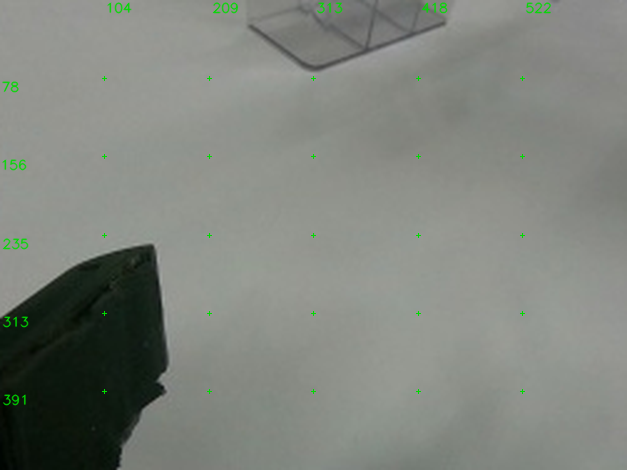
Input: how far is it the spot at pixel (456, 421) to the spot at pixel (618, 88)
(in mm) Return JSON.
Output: {"answer_mm": 271}
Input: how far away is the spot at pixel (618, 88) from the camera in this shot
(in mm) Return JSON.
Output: {"answer_mm": 332}
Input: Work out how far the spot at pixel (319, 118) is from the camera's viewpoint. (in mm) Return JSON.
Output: {"answer_mm": 271}
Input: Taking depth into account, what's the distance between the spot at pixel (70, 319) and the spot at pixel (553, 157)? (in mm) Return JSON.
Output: {"answer_mm": 261}
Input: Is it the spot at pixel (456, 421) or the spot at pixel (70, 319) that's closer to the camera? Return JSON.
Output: {"answer": "spot at pixel (70, 319)"}
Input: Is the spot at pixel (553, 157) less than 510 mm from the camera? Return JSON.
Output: {"answer": true}
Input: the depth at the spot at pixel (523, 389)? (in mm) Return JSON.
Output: {"answer_mm": 181}
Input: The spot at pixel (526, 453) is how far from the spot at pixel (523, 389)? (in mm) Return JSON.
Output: {"answer_mm": 23}
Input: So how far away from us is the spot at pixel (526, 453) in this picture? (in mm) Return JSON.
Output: {"answer_mm": 165}
